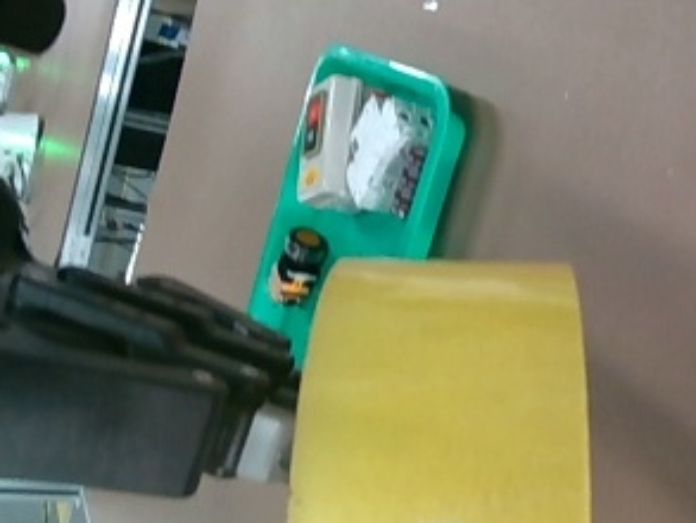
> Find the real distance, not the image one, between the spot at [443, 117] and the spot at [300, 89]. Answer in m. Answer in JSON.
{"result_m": 0.36}
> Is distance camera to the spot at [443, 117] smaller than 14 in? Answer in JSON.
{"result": false}
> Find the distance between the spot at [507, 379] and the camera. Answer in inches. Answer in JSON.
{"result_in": 6}
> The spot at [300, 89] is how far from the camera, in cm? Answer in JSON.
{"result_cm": 96}
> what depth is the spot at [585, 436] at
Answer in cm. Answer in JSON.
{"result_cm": 15}
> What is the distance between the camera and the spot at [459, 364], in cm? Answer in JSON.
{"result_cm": 16}
